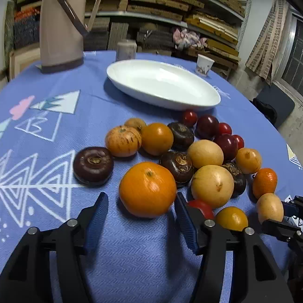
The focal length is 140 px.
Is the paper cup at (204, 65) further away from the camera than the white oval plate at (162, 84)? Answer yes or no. Yes
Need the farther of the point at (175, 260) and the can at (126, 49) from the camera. The can at (126, 49)
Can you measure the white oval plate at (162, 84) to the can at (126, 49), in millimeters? ~184 mm
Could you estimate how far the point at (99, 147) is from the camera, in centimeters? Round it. ~14 cm
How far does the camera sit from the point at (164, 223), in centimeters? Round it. ~12 cm
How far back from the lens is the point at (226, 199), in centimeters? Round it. ~12 cm
